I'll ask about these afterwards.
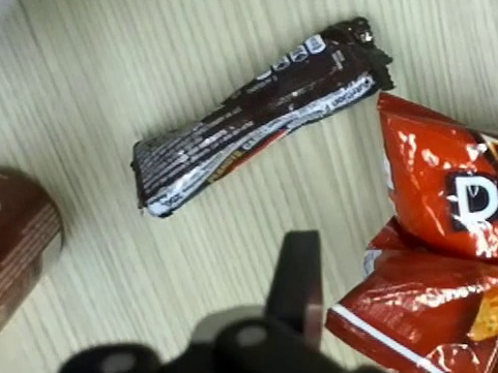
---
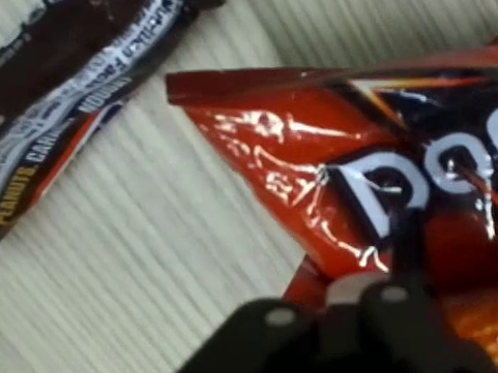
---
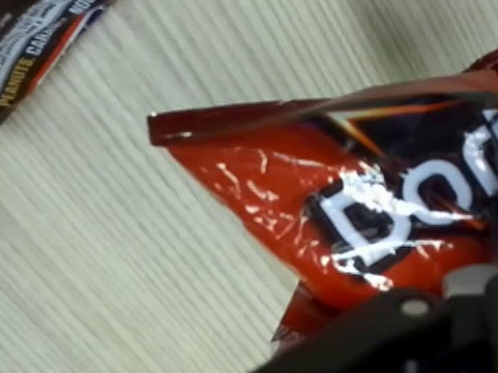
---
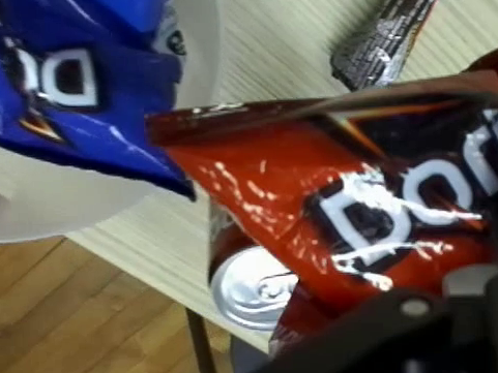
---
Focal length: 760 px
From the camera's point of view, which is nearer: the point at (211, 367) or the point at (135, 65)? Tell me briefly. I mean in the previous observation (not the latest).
The point at (135, 65), it seems.
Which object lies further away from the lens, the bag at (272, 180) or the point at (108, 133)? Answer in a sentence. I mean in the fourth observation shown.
That's the point at (108, 133).
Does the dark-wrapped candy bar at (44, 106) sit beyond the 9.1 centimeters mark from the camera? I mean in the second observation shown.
yes
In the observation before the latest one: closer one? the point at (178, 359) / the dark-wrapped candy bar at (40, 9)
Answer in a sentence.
The dark-wrapped candy bar at (40, 9) is nearer the lens.
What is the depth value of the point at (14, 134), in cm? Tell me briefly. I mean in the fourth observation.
28.5 centimeters or so.
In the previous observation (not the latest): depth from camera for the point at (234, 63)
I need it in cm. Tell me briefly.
About 28.8 centimeters.
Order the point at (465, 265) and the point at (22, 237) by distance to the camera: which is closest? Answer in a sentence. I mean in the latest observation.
The point at (465, 265) sits closer.
